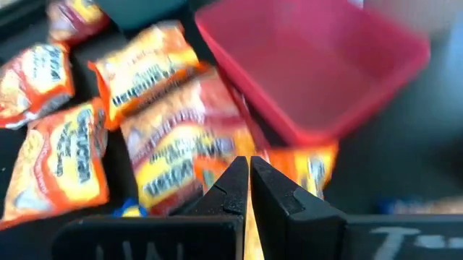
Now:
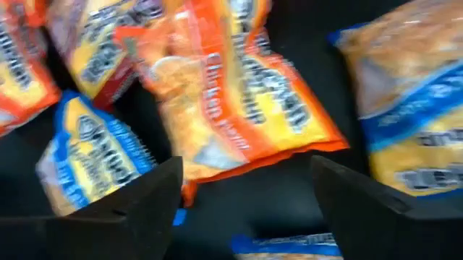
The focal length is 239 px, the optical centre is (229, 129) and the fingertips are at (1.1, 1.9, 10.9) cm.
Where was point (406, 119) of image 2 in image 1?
out of view
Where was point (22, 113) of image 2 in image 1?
[66, 206]
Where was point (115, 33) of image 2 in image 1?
[193, 161]
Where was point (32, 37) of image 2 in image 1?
[101, 138]
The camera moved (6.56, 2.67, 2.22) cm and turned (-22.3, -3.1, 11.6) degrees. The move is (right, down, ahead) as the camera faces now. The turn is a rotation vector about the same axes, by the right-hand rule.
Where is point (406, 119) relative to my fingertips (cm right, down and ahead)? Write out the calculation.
Same point in image 1: out of view, so can't triangulate
Estimated depth ~ 12.9 cm
Right of the camera ~ 9.7 cm
Down from the camera ~ -0.6 cm
Offset = (right, down, depth) - fingertips = (9.7, -0.6, 12.9) - (1.1, 1.9, 10.9) = (8.6, -2.5, 2.0) cm
Between the fingers? no
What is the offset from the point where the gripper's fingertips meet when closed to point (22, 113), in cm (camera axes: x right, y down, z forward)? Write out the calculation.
Same point in image 1: (66, 206)
Lens distortion: small
Corrected for the turn = (66, 206) rotated by (22.3, 3.1, -11.6) degrees = (102, 137)
Disparity in x = 102 - 22 = 80 px
Pixels from centre = 102 - 229 = -127 px
Depth = (focal length * move right - pixels from centre * move ahead) / disparity = (239 * 6.56 - (-127) * 2.22) / 80 = (1567.84 - (-281.94)) / 80 = 1849.78 / 80 = 23.1 cm
Right of the camera ~ -20.4 cm
Down from the camera ~ -1.7 cm
Offset = (right, down, depth) - fingertips = (-20.4, -1.7, 23.1) - (1.1, 1.9, 10.9) = (-21.5, -3.6, 12.2) cm
Between the fingers? no
